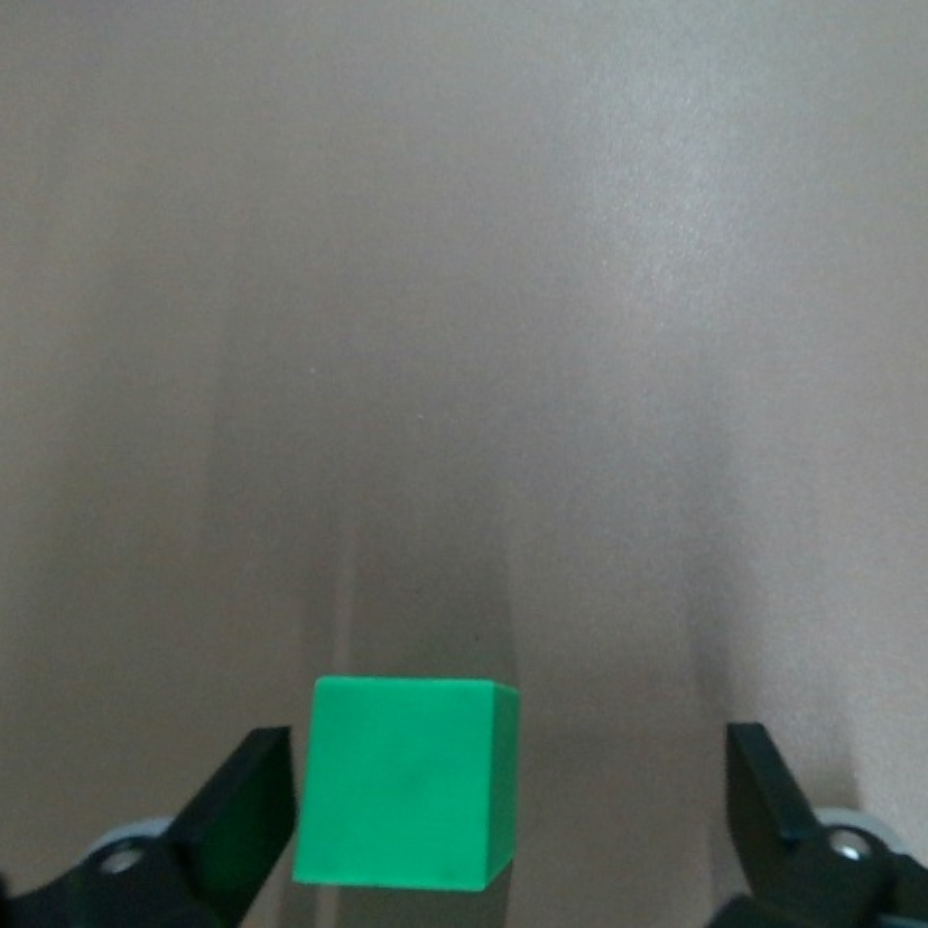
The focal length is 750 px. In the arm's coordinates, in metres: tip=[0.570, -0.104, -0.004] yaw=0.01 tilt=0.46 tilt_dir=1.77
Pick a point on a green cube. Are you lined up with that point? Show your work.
Green cube: at (410, 762)
Where the gripper would land: (510, 739)
Gap right in the picture ≈ -0.012 m
Gap up in the picture ≈ -0.003 m
Picture right, in the arm's axes = (cos(yaw), sin(yaw)) = (cos(0.01), sin(0.01)) = (1.000, 0.010)
Picture up, in the arm's axes = (-sin(yaw), cos(yaw)) = (-0.010, 1.000)
Move = gap right * picture right + gap up * picture up = -0.012 * (1.000, 0.010) + (-0.003) * (-0.010, 1.000) = (-0.012, -0.003) m
Target = tip + move = (0.570, -0.104) + (-0.012, -0.003) = (0.558, -0.107) m
Length of the move = sqrt((-0.012)^2 + (-0.003)^2) = 0.012 m
Lined up (within 0.02 m)? 0.012 < 0.02, so yes
